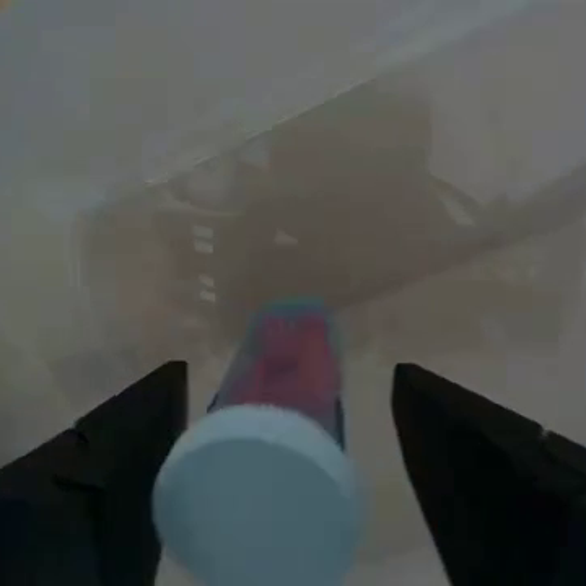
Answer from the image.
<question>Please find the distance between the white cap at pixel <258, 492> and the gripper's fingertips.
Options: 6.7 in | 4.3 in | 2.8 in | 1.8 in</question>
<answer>1.8 in</answer>
